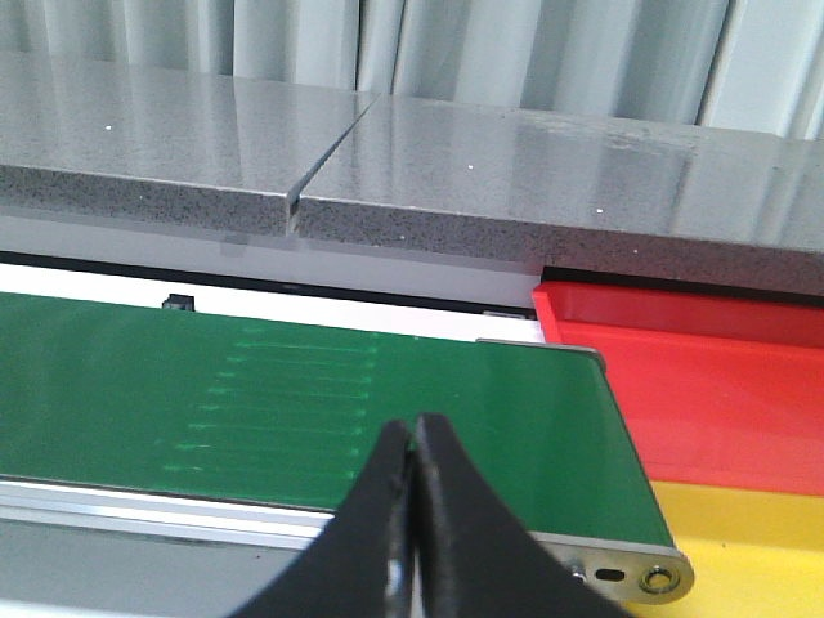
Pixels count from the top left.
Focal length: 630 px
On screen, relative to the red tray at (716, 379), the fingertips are lower.
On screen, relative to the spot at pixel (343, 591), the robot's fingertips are higher.
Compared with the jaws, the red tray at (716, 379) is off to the right.
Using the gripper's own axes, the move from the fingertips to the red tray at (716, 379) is 0.240 m right, 0.165 m down and 0.341 m forward.
